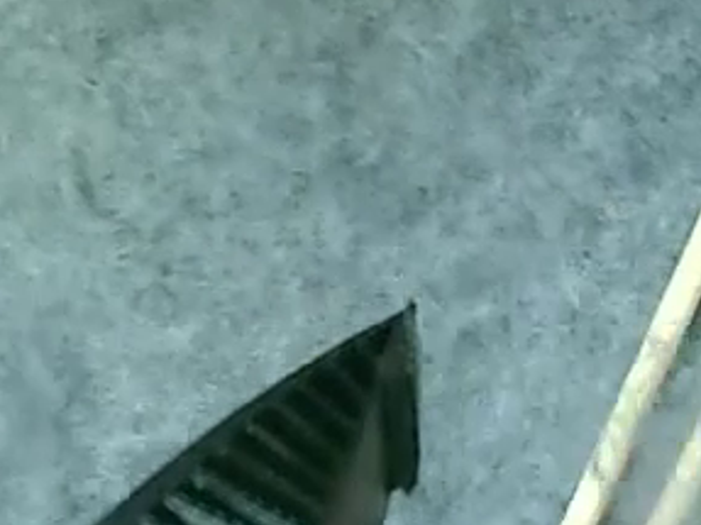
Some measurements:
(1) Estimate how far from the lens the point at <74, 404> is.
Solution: 214 mm
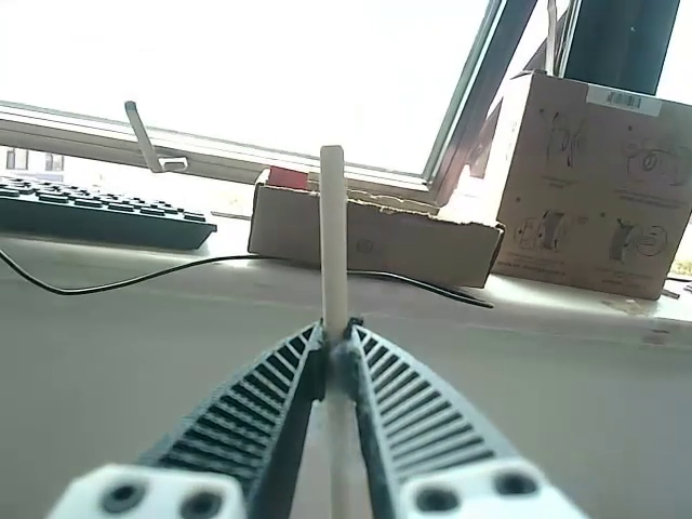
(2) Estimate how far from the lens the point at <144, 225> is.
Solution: 326 mm
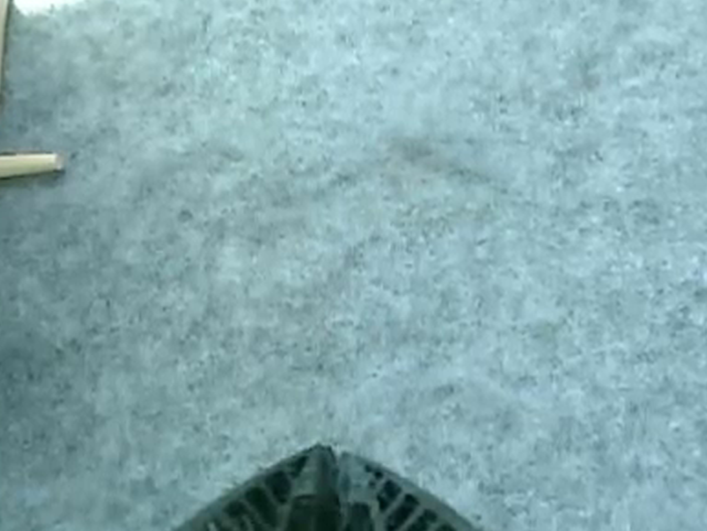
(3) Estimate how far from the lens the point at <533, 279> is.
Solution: 182 mm
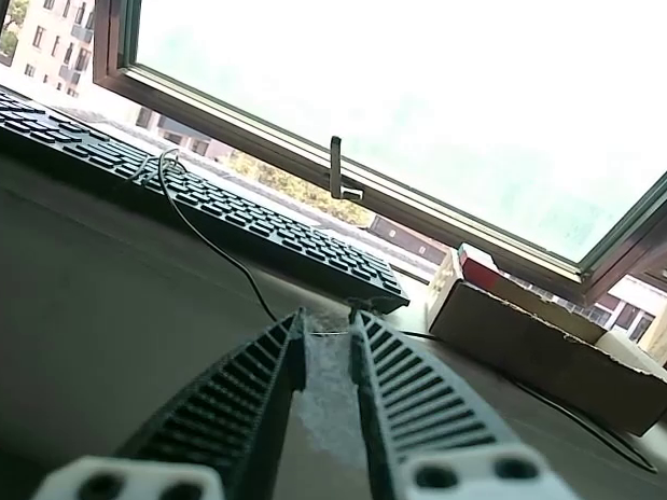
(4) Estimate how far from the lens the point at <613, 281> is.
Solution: 746 mm
